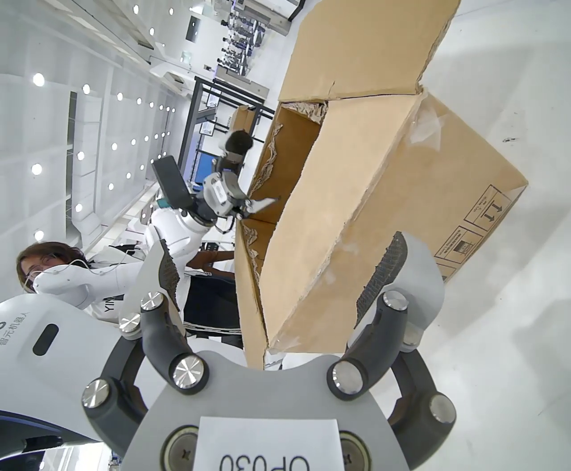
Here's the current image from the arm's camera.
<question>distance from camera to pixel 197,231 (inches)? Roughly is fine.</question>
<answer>15 in</answer>
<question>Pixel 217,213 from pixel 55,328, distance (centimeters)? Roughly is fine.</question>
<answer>43 cm</answer>
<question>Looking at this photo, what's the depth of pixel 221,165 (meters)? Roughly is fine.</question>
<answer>0.35 m</answer>
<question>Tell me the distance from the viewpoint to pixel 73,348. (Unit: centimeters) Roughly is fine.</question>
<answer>41 cm</answer>
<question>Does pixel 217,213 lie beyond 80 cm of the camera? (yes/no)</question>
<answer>No</answer>
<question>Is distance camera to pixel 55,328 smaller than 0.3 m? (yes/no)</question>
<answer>No</answer>
